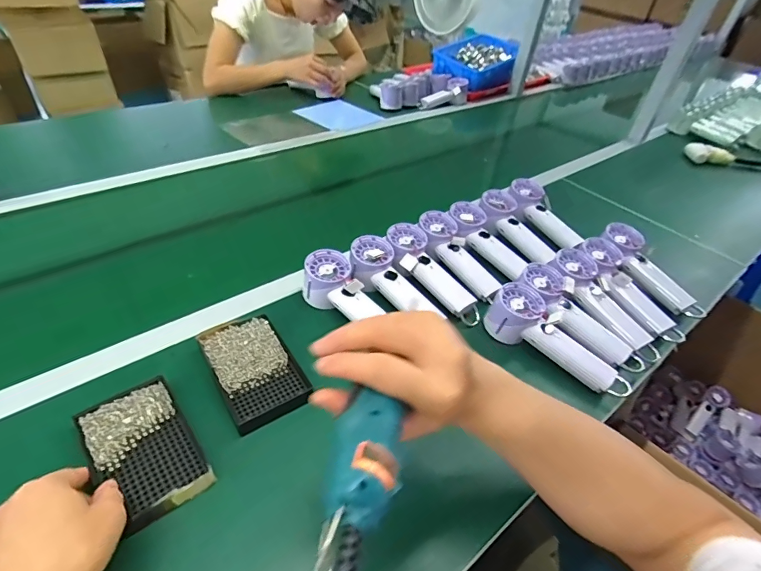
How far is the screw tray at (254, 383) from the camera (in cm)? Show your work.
Endpoints: (234, 321), (278, 418)
True size ≈ 12.6 cm
Size in the image = √((278 - 234)² + (418 - 321)²) = 107 px
Focal length ≈ 420 px
Depth = focal length · true size / size in the image = 420 · 12.6 / 107 = 49.5 cm
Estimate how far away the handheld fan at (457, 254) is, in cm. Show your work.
Endpoints: (424, 212), (489, 301)
True size ≈ 17.7 cm
Size in the image = √((489 - 424)² + (301 - 212)²) = 110 px
Depth = focal length · true size / size in the image = 420 · 17.7 / 110 = 67.6 cm
